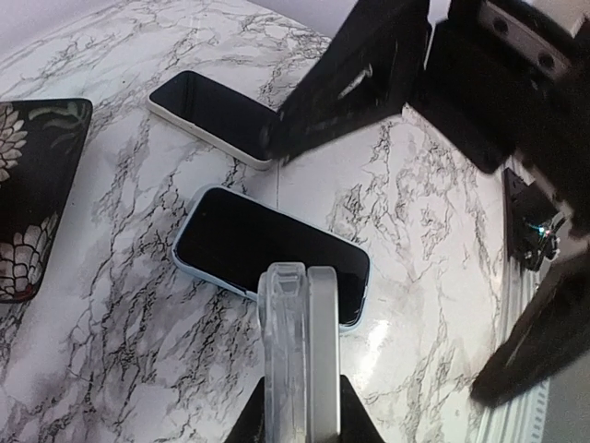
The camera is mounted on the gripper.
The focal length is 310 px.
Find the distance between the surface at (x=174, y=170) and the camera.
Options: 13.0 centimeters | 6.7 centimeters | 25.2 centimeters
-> 25.2 centimeters
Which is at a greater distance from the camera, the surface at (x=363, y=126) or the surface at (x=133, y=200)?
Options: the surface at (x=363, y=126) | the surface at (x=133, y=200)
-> the surface at (x=133, y=200)
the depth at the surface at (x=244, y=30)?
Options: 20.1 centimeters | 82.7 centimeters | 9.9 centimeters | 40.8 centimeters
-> 40.8 centimeters
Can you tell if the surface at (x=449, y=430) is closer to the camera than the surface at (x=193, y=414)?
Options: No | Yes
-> No
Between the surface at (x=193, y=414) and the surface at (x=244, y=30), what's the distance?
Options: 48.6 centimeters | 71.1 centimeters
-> 48.6 centimeters
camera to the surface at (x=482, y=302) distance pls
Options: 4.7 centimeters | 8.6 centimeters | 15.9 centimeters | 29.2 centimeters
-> 29.2 centimeters
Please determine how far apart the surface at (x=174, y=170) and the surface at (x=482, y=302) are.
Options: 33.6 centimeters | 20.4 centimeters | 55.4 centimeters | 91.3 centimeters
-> 33.6 centimeters
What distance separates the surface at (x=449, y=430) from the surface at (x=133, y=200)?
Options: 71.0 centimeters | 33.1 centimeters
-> 33.1 centimeters
